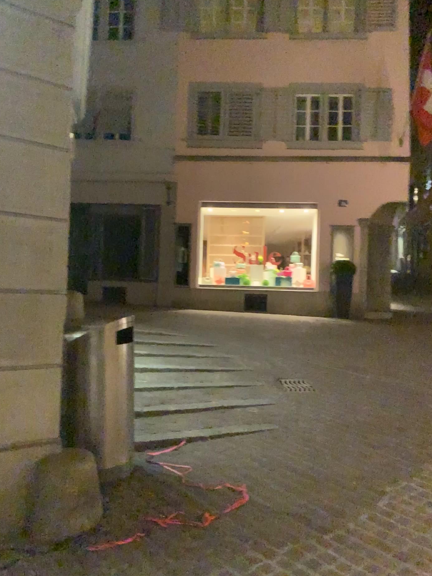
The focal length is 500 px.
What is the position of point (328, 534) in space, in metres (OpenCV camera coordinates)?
(0.65, 1.43, 2.90)

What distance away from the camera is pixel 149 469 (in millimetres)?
3749

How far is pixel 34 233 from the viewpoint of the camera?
313cm

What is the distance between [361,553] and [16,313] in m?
2.43

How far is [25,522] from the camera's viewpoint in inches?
118

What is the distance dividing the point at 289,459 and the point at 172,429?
1.12 m

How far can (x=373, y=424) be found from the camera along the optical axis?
15.1 ft

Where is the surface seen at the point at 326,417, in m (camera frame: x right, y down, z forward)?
(1.06, 1.24, 4.78)

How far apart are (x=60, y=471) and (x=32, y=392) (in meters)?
0.52

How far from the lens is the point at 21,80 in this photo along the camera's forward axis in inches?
121

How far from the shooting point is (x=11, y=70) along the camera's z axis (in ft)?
9.98

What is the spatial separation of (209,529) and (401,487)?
55.2 inches

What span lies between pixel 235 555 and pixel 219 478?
0.90 meters

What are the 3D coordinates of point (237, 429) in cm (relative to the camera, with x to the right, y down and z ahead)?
(20, 128, 450)

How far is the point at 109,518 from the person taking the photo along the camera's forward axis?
3.12 metres

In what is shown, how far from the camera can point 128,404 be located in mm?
3725

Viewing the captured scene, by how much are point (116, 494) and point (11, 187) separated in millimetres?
2140

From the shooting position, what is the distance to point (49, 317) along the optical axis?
3.20 meters
